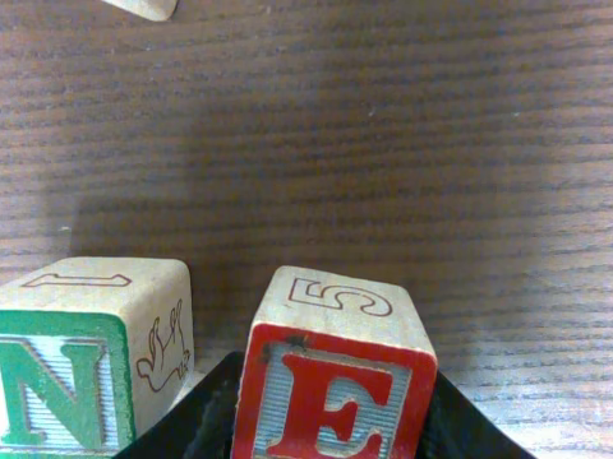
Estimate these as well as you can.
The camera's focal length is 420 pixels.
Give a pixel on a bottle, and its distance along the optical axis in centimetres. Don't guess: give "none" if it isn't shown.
none
